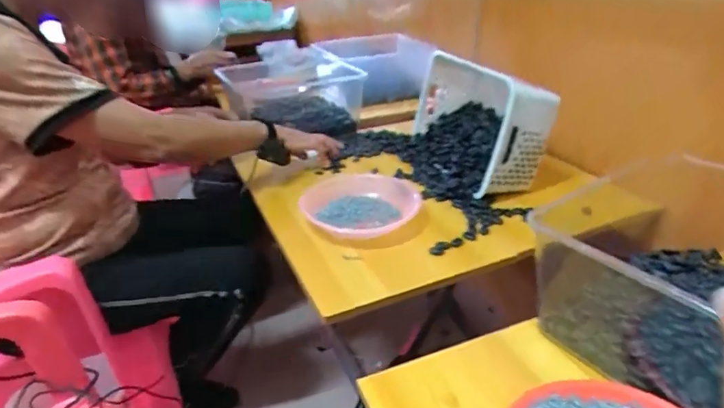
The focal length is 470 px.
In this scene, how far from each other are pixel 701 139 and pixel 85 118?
0.946m

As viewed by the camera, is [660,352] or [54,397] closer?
[660,352]

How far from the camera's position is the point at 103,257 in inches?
33.04

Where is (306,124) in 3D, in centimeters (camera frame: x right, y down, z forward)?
(-13.7, -19.9, 117.3)

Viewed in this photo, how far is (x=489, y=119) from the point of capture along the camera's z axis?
869 millimetres

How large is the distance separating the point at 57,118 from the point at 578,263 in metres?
0.760

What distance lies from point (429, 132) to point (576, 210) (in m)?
0.362

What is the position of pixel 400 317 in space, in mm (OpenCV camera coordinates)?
(94, 277, 1144)

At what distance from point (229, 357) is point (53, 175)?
1.994ft

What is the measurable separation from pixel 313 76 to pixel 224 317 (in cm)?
106.0

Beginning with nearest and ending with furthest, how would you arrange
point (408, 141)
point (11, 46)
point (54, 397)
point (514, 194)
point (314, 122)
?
point (11, 46) → point (54, 397) → point (514, 194) → point (408, 141) → point (314, 122)

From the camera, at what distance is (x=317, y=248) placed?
0.738 metres

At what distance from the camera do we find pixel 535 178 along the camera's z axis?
2.689ft

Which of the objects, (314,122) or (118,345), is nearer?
(118,345)

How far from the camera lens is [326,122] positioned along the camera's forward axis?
3.822 feet

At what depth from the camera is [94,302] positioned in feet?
2.503

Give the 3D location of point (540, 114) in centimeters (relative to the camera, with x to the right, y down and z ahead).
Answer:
(27.7, -13.9, 73.3)

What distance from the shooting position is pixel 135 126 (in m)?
0.716

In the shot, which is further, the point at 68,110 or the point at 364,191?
the point at 364,191

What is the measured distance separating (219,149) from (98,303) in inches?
12.74

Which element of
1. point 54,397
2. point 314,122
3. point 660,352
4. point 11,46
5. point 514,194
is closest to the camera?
point 660,352

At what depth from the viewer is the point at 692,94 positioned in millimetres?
747

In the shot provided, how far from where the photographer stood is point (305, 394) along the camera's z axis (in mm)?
1086
